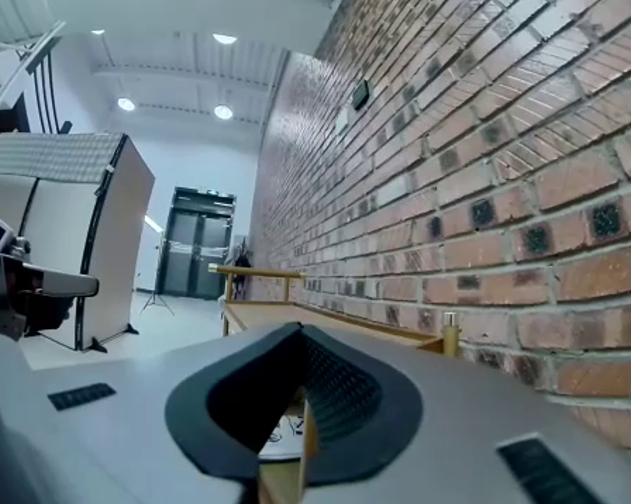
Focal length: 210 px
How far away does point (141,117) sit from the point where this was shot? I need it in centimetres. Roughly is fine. 446
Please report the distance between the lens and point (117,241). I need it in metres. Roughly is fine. 1.45
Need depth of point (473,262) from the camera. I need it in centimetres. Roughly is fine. 31
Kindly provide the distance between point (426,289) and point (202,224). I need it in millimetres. 5878
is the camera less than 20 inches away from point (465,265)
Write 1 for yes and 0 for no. 1
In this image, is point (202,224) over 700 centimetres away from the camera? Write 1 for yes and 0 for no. 0
